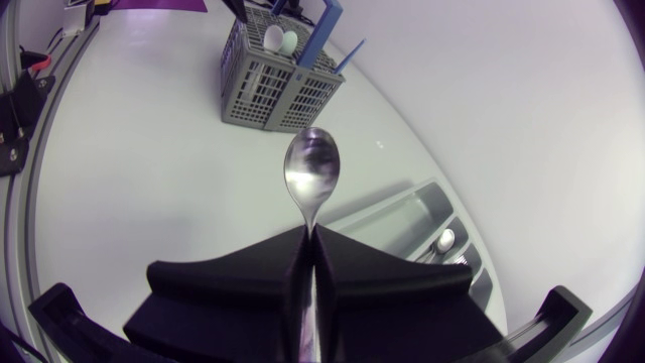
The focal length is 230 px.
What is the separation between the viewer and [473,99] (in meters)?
0.543

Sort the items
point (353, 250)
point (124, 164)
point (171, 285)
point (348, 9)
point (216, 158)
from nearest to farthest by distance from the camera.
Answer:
1. point (171, 285)
2. point (353, 250)
3. point (124, 164)
4. point (216, 158)
5. point (348, 9)

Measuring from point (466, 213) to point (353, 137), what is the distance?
1.432 feet

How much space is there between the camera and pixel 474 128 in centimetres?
55.6

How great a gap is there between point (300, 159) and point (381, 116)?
0.565 meters

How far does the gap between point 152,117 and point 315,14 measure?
1.039m

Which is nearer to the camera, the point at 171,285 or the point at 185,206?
the point at 171,285

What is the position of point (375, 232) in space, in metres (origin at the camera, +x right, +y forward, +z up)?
(0.092, 0.323, -0.093)

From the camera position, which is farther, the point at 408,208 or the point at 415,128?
the point at 415,128

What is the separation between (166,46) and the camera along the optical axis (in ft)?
1.132

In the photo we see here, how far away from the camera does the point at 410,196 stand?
37.3 centimetres

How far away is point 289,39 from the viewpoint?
24.5 centimetres

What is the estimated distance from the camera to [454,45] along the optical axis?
0.547 m

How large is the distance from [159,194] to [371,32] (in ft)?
2.928

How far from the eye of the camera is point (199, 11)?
519mm

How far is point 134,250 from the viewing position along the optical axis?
153mm

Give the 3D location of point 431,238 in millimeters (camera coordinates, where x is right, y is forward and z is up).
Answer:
(177, 300, -103)

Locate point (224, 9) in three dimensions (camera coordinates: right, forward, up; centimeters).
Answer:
(-31.2, 61.5, 56.3)

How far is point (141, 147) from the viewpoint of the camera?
215 millimetres

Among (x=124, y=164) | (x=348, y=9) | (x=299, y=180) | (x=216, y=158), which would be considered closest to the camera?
(x=299, y=180)

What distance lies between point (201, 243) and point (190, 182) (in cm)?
7.2

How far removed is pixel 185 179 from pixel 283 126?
17.0 cm

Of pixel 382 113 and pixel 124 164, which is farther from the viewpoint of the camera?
pixel 382 113
